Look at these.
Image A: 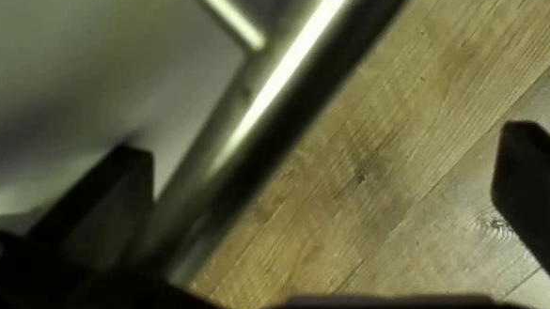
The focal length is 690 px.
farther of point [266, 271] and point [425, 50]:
point [266, 271]
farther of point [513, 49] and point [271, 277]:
point [271, 277]
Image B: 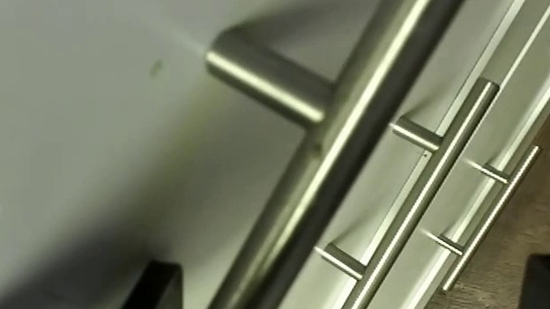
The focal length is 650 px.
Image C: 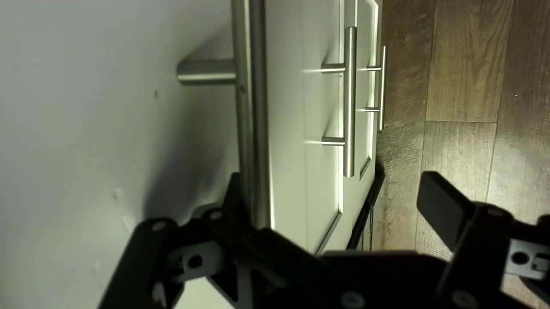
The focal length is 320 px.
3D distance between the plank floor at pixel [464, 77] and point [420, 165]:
23.8 cm
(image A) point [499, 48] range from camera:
88.2 cm
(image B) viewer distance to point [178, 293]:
14.7 cm
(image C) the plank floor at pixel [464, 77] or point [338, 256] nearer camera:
point [338, 256]
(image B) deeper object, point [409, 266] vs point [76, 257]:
point [409, 266]
